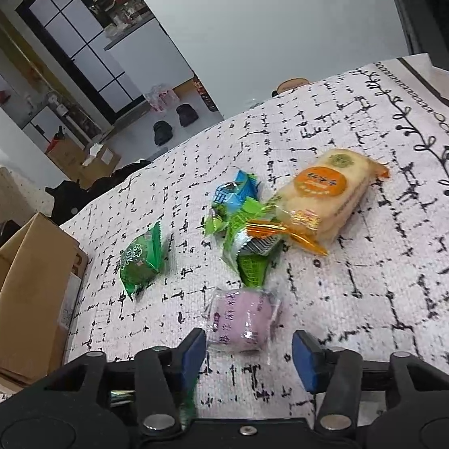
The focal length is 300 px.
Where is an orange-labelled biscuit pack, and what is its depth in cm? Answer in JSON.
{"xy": [324, 195], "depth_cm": 16.7}
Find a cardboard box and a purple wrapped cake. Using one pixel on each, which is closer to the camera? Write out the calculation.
Cardboard box: at (22, 295), depth ≈ 25.6 cm
Purple wrapped cake: at (244, 322), depth ≈ 17.8 cm
Comparison: 17.8 < 25.6
Closer to the camera: purple wrapped cake
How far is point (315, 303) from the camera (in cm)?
16.0
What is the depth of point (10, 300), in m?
0.241
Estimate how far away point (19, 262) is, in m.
0.265
